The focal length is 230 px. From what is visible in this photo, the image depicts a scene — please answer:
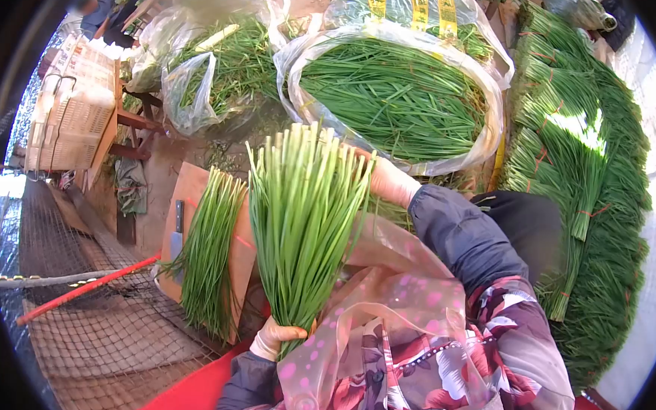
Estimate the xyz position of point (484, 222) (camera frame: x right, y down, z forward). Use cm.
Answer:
(22.4, 2.5, 27.4)

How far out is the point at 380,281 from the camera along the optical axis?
371 mm

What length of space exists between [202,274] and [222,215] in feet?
0.589

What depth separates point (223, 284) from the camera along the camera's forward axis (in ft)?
1.802

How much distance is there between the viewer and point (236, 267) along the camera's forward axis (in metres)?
0.551

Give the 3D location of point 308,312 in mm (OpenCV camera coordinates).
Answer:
(-30, 156, 309)

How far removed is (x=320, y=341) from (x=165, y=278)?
694 millimetres

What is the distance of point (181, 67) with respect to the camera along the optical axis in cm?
52.5

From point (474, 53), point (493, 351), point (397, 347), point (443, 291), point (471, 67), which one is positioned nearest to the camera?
point (493, 351)

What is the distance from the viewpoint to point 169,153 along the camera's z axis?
3.271ft

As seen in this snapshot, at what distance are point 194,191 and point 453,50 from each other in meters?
0.834

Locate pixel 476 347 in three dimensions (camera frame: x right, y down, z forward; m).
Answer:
(0.142, 0.138, 0.156)

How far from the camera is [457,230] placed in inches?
11.24

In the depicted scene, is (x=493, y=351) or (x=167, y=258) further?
(x=167, y=258)

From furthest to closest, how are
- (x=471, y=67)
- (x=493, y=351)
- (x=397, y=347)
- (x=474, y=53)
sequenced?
1. (x=474, y=53)
2. (x=471, y=67)
3. (x=397, y=347)
4. (x=493, y=351)

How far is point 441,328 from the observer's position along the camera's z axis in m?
0.179

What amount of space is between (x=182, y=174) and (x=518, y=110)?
1127 mm

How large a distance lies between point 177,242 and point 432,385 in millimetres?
736

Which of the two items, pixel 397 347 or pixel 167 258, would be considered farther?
pixel 167 258

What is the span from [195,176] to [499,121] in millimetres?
874

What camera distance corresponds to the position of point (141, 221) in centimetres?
105.7

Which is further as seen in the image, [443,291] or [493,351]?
[443,291]

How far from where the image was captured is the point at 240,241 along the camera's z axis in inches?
21.68
